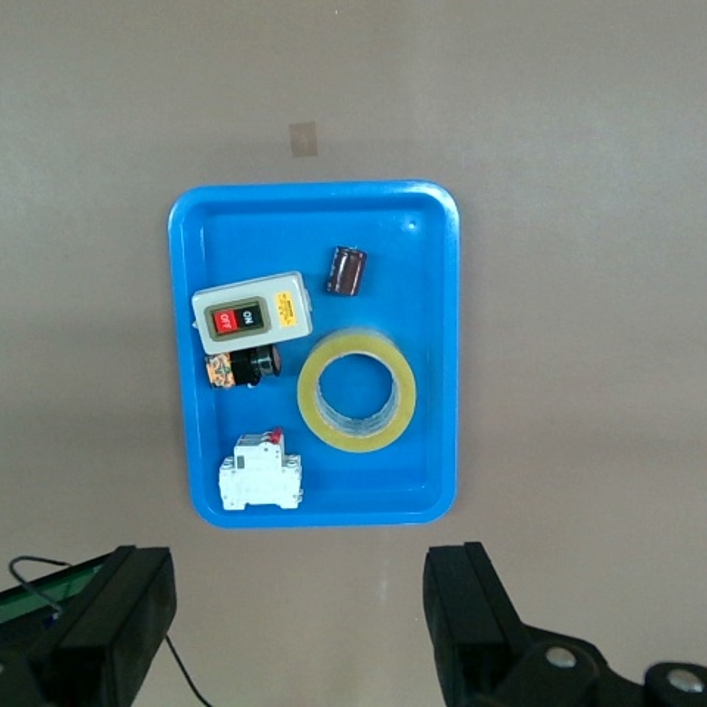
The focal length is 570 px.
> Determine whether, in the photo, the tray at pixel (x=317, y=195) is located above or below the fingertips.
In the photo, the tray at pixel (x=317, y=195) is above the fingertips.
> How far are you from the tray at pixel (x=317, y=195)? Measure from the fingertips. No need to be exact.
The distance from the fingertips to the tray at pixel (x=317, y=195) is 402 millimeters.
